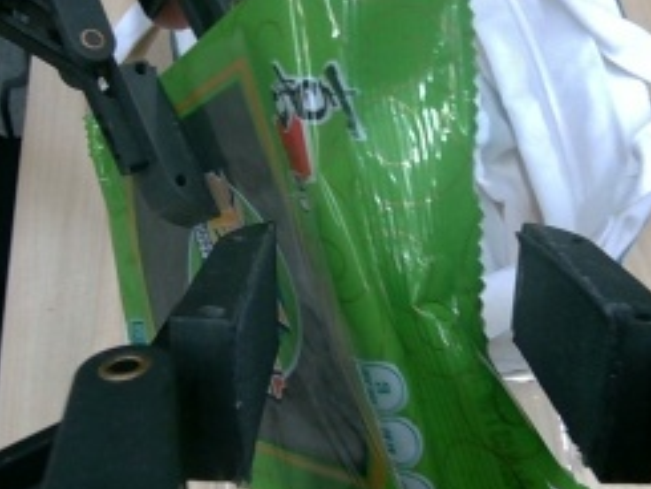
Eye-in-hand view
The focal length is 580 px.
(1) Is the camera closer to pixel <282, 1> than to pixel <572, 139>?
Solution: Yes.
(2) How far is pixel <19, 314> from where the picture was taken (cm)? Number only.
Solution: 31.6
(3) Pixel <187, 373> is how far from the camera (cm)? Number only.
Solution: 7.1
